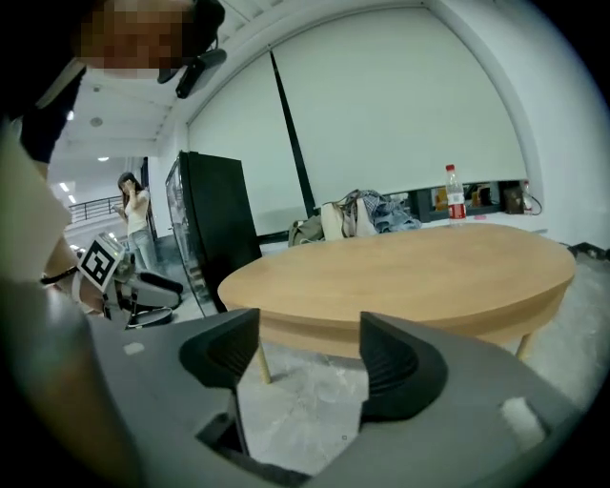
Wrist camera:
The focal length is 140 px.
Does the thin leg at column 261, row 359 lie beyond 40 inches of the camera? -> nope
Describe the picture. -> A fisheye view past dark gripper jaws shows a table with a bottle on it, a pile of clothes or bags behind it, a tall black cabinet-like object, and a person standing in the background.
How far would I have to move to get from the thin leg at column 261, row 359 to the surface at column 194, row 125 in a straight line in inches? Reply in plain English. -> Straight-line distance, the thin leg at column 261, row 359 to the surface at column 194, row 125: 113.9 inches.
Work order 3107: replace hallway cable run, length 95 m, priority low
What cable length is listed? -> 95 m
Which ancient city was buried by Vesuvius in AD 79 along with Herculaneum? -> Pompeii
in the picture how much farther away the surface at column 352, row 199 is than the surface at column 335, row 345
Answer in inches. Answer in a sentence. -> How much farther the surface at column 352, row 199 is than the surface at column 335, row 345 from the camera: 21.5 inches.
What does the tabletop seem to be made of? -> Light wood
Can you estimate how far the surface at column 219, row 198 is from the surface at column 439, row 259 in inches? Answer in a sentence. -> The 3D distance between the surface at column 439, row 259 and the surface at column 219, row 198 comes to 35.6 inches.
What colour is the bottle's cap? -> Red
